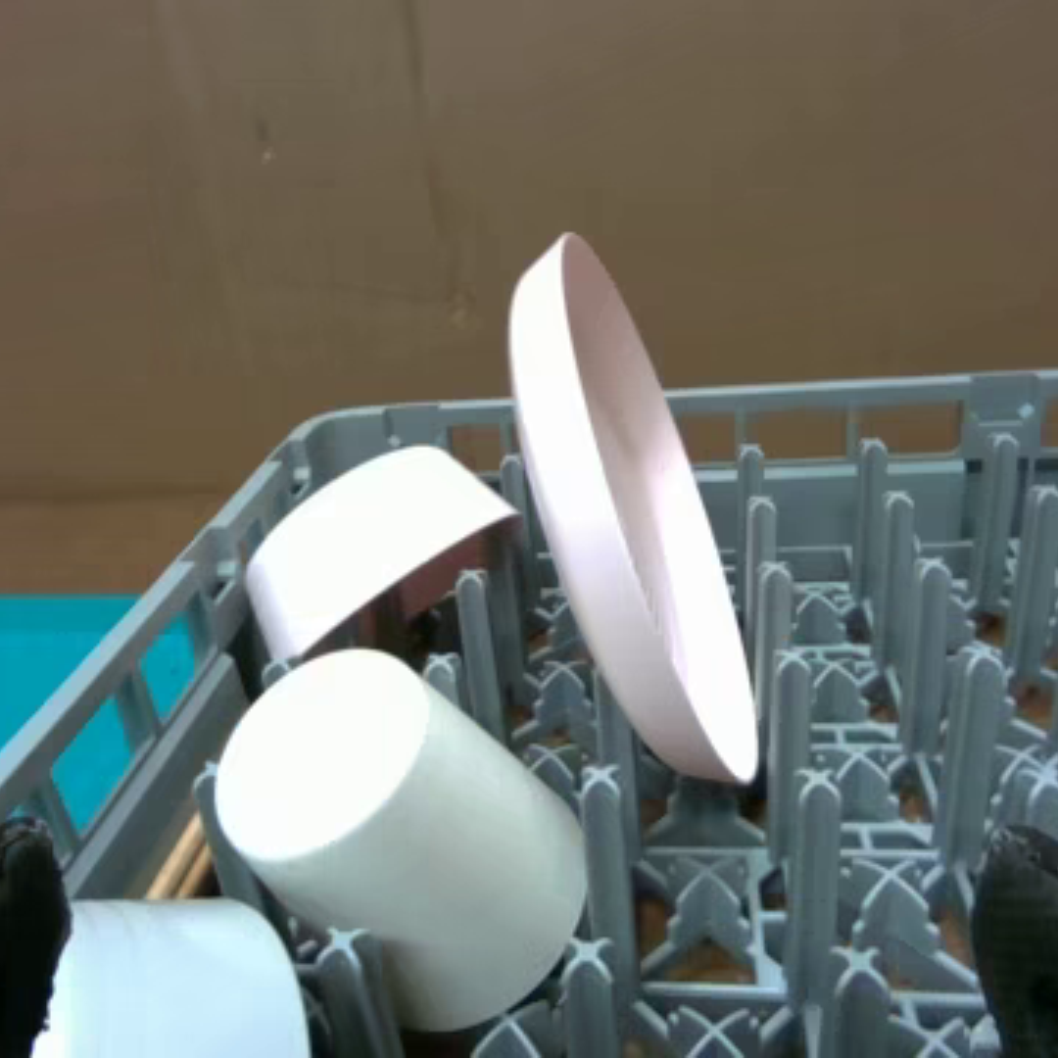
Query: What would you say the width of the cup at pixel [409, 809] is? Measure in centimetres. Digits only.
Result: 5.9
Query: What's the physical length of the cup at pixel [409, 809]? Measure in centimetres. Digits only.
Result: 10.0
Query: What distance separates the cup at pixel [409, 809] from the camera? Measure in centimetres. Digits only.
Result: 21.2
